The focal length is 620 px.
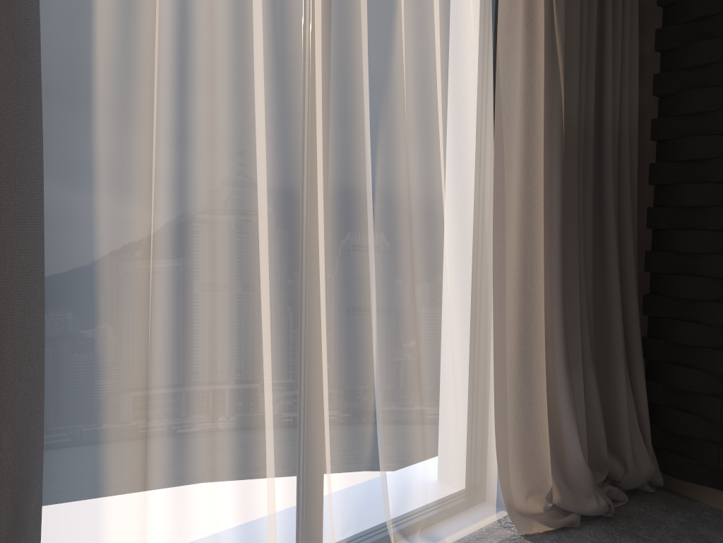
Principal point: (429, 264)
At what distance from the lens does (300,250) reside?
1675 mm

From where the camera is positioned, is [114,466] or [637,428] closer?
[114,466]

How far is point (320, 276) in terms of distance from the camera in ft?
5.57

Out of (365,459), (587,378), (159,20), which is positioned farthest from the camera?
(587,378)

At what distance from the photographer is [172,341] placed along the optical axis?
1507 millimetres

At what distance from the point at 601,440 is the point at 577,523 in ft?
1.13

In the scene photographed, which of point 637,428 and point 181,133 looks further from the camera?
point 637,428

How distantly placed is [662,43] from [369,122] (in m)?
1.65

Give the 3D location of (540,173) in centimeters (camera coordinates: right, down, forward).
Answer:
(42, -35, 236)

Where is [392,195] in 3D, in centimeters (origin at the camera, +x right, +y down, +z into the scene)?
(-11, -22, 193)

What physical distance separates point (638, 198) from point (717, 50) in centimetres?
72

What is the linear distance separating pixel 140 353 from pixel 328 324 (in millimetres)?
582

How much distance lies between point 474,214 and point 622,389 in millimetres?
1060

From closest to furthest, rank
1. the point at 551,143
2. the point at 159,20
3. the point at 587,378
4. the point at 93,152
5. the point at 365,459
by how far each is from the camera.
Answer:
the point at 93,152, the point at 159,20, the point at 365,459, the point at 551,143, the point at 587,378

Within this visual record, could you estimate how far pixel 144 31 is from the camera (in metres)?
1.34

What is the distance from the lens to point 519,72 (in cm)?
234

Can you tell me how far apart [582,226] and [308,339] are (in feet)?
4.43

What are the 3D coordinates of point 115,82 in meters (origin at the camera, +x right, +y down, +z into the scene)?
(-0.68, -0.40, 1.35)

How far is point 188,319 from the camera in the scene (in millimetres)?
1488

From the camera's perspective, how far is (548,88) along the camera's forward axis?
2.39 metres

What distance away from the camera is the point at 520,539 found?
7.75 feet

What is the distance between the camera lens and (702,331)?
2.65 metres
